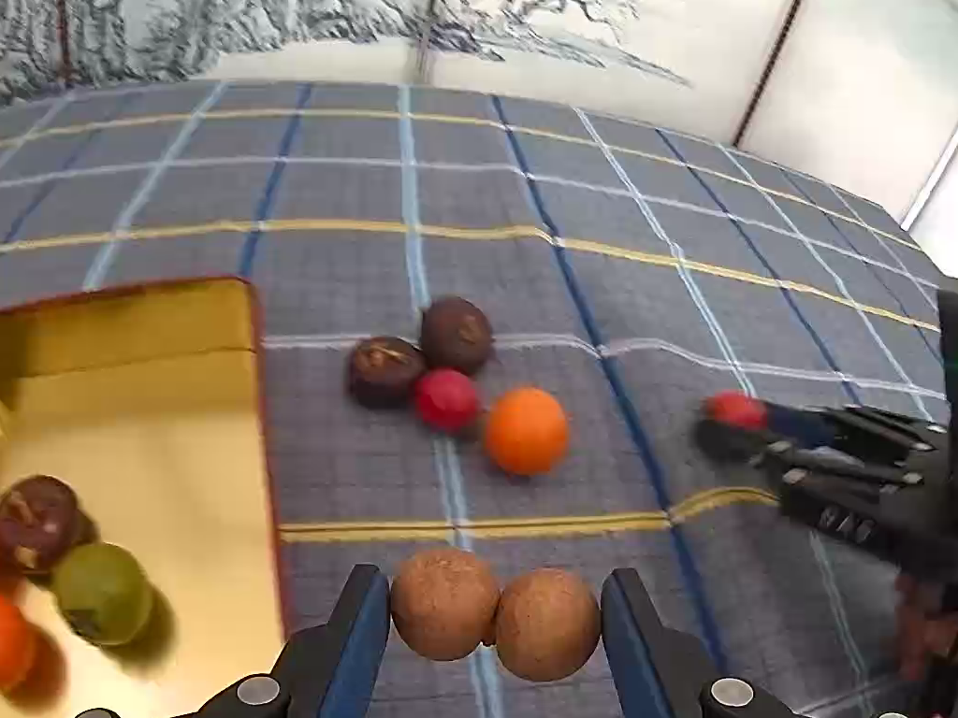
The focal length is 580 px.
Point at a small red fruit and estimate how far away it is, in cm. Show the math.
Location: (448, 397)
Endpoints: (414, 392), (482, 411)
Size in the image = √((482 − 414)² + (411 − 392)²) = 71 px
Physical size ≈ 3.1 cm
Distance = focal length × physical size / size in the image = 580 × 3.1 / 71 = 25.3 cm
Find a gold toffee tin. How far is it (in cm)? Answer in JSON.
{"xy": [181, 453], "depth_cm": 22.9}
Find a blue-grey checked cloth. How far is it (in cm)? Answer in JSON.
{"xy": [585, 248], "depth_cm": 40.0}
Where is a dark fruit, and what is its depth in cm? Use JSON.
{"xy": [36, 512], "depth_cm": 16.9}
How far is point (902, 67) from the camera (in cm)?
63.6
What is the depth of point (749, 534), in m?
0.246
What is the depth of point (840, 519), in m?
0.180
